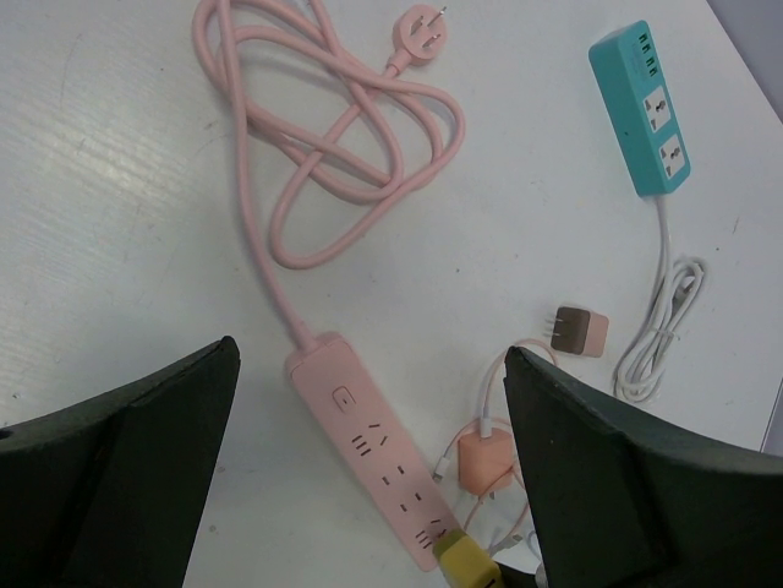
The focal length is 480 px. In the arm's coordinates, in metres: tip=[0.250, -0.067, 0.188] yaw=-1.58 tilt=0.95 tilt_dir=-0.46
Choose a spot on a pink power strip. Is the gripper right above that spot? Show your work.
Pink power strip: at (330, 376)
Spot straight below the gripper: (233, 309)
Offset right in the image ~ 0.053 m
Offset up in the image ~ -0.043 m
Image right, in the arm's axes = (cos(yaw), sin(yaw)) = (cos(-1.58), sin(-1.58)) = (-0.009, -1.000)
Image up, in the arm's axes = (-sin(yaw), cos(yaw)) = (1.000, -0.009)
Move = offset right * image right + offset up * image up = 0.053 * (-0.009, -1.000) + (-0.043) * (1.000, -0.009) = (-0.043, -0.053) m
New position = tip + move = (0.250, -0.067) + (-0.043, -0.053) = (0.207, -0.120) m
Distance to move = sqrt((-0.043)**2 + (-0.053)**2) = 0.068 m
Lined up (within 0.02 m)? 0.068 >= 0.02, so no
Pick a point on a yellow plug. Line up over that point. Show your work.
Yellow plug: at (466, 564)
Spot straight below the gripper: (233, 309)
Offset right in the image ~ 0.131 m
Offset up in the image ~ -0.168 m
Image right, in the arm's axes = (cos(yaw), sin(yaw)) = (cos(-1.58), sin(-1.58)) = (-0.009, -1.000)
Image up, in the arm's axes = (-sin(yaw), cos(yaw)) = (1.000, -0.009)
Move = offset right * image right + offset up * image up = 0.131 * (-0.009, -1.000) + (-0.168) * (1.000, -0.009) = (-0.169, -0.129) m
New position = tip + move = (0.250, -0.067) + (-0.169, -0.129) = (0.081, -0.196) m
Distance to move = sqrt((-0.169)**2 + (-0.129)**2) = 0.213 m
Lined up to begin with (within 0.02 m)? 0.213 >= 0.02, so no
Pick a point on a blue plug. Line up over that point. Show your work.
Blue plug: at (624, 60)
Spot straight below the gripper: (233, 309)
Offset right in the image ~ 0.326 m
Offset up in the image ~ 0.213 m
Image right, in the arm's axes = (cos(yaw), sin(yaw)) = (cos(-1.58), sin(-1.58)) = (-0.009, -1.000)
Image up, in the arm's axes = (-sin(yaw), cos(yaw)) = (1.000, -0.009)
Move = offset right * image right + offset up * image up = 0.326 * (-0.009, -1.000) + 0.213 * (1.000, -0.009) = (0.210, -0.328) m
New position = tip + move = (0.250, -0.067) + (0.210, -0.328) = (0.460, -0.395) m
Distance to move = sqrt(0.210**2 + (-0.328)**2) = 0.389 m
Lined up to begin with (within 0.02 m)? 0.389 >= 0.02, so no
